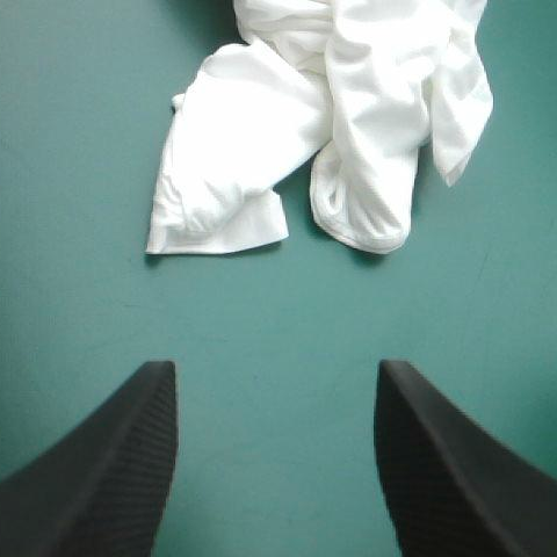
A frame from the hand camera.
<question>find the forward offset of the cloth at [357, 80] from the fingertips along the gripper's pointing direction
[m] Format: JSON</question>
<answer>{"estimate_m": 0.215}</answer>
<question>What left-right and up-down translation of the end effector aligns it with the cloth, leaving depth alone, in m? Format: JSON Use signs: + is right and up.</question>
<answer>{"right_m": 0.044, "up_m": 0.048}</answer>
